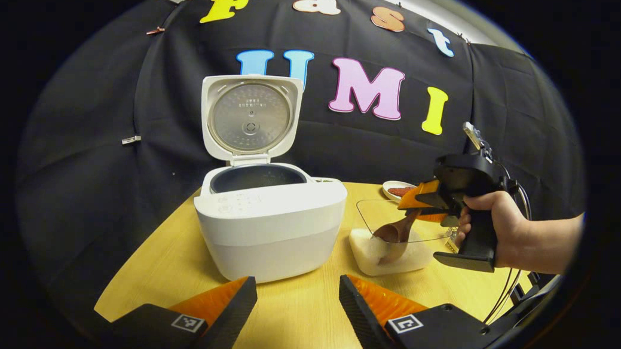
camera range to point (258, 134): 46.6 cm
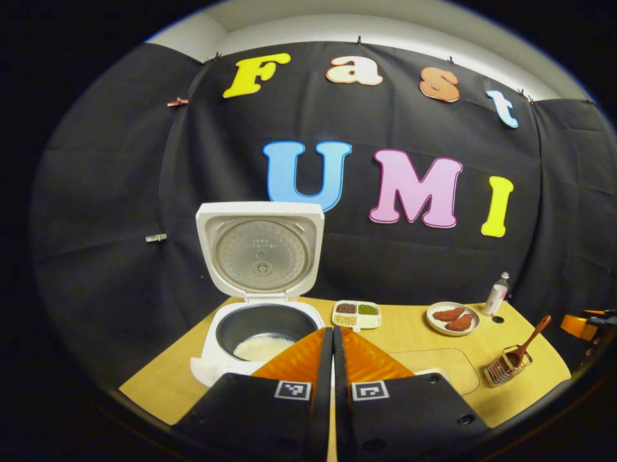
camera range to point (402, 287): 72.7 cm
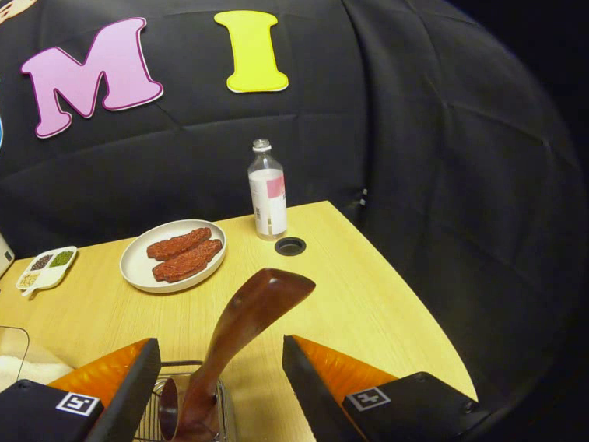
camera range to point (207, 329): 27.1 cm
